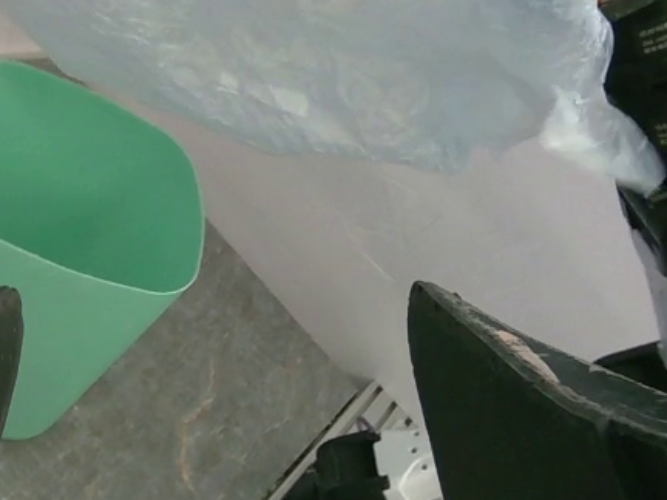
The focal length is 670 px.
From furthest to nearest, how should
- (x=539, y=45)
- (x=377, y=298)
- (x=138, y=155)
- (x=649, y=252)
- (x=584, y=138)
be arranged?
(x=377, y=298)
(x=138, y=155)
(x=649, y=252)
(x=584, y=138)
(x=539, y=45)

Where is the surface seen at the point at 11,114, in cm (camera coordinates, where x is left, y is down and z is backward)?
(27.0, -11.3, -52.0)

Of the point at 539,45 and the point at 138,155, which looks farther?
the point at 138,155

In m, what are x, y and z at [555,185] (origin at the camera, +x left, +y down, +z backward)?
(-0.254, -0.077, -0.833)

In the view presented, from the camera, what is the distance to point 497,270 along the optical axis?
0.887 metres

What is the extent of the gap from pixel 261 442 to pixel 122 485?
19.7 cm

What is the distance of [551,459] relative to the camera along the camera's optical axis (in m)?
0.092

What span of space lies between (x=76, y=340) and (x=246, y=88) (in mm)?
243

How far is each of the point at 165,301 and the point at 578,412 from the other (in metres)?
0.408

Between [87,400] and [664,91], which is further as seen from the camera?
[87,400]

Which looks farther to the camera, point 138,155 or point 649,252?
point 138,155

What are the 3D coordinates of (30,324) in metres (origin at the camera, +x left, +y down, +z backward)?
(0.210, 0.052, -0.436)

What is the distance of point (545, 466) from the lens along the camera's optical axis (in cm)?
9.4

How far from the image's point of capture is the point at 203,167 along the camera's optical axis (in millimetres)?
1024

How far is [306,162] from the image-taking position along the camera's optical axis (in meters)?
0.954

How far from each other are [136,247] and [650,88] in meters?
0.416

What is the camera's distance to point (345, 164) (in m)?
0.932

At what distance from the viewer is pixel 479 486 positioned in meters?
0.116

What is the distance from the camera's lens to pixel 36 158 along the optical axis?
561mm

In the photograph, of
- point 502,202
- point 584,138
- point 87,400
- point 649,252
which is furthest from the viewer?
point 502,202

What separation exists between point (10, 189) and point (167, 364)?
0.292 m

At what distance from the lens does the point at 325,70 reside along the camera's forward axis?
32.3 cm

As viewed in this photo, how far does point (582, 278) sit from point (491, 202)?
0.445 feet
